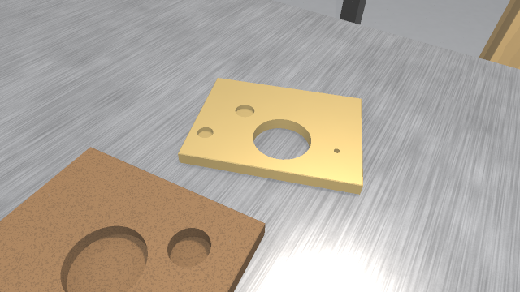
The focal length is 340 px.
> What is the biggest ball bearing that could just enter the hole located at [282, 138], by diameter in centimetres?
About 4 centimetres
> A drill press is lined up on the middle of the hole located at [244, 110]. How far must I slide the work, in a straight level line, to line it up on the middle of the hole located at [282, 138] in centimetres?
About 4 centimetres
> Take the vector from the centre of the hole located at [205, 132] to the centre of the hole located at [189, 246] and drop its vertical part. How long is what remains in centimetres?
About 9 centimetres
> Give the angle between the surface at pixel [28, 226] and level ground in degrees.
About 0 degrees
